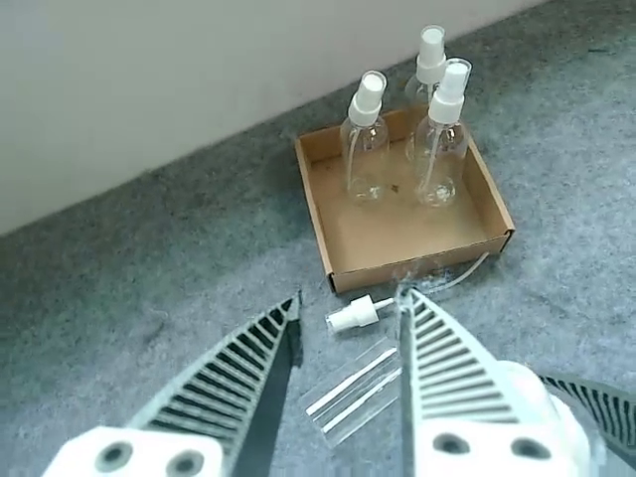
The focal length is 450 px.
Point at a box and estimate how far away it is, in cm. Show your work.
Location: (416, 253)
Opposite edges: (385, 114), (425, 273)
Size in the image = √((425 − 385)² + (273 − 114)²) = 164 px
Real size ≈ 15.7 cm
Distance from the camera = focal length × real size ÷ size in the image = 450 × 15.7 ÷ 164 = 43.1 cm
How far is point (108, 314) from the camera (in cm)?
41.6
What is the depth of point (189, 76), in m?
0.42
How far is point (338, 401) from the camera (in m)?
0.35
